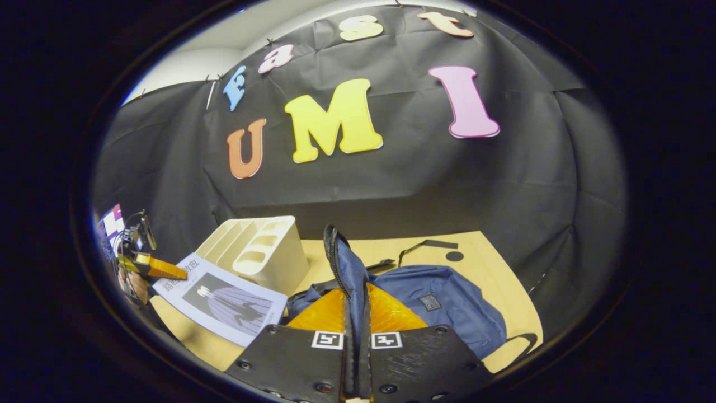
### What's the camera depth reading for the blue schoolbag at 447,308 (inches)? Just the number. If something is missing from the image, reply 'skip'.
11.0

